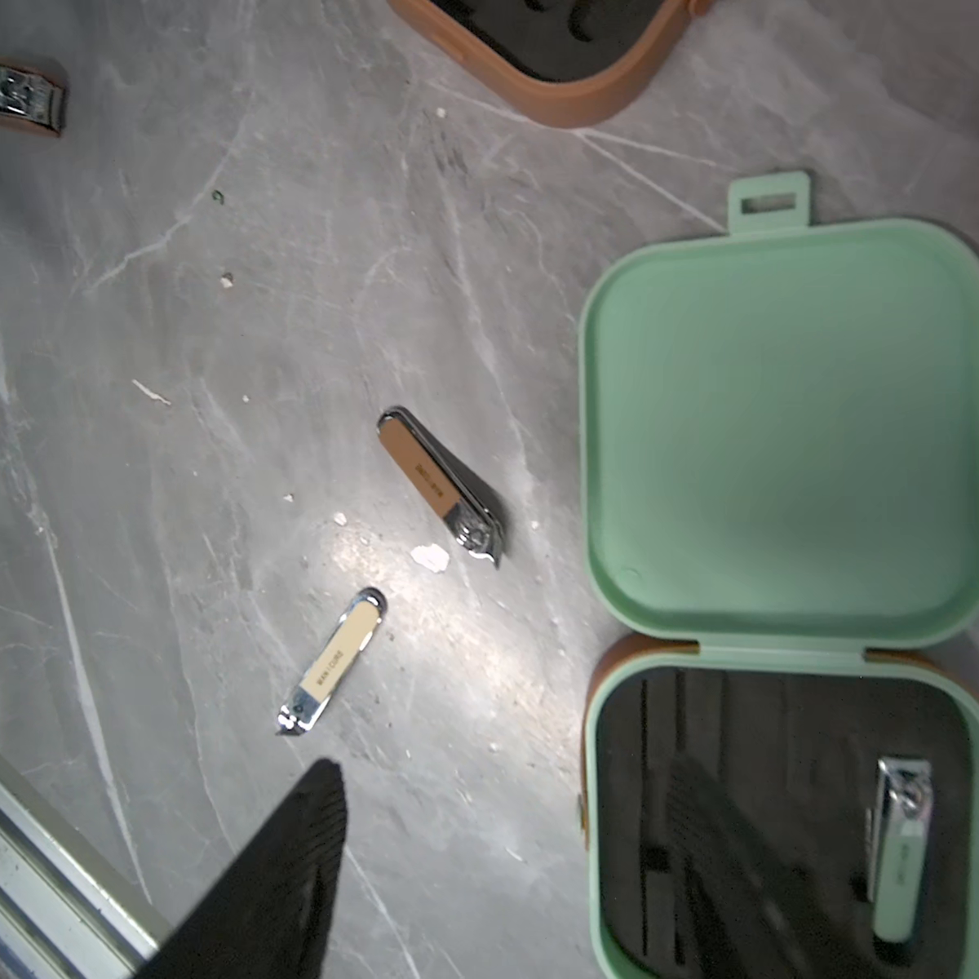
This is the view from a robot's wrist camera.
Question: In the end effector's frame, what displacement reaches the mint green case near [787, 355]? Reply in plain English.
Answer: Travel 3.5 in to the right, 1.9 in up and 3.8 in forward.

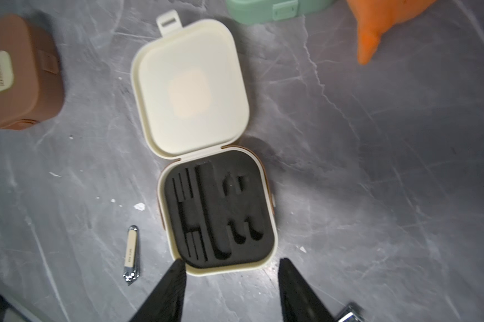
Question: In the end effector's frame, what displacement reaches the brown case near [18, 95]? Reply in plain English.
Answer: Travel 9.0 in to the left, 2.3 in up and 6.1 in forward.

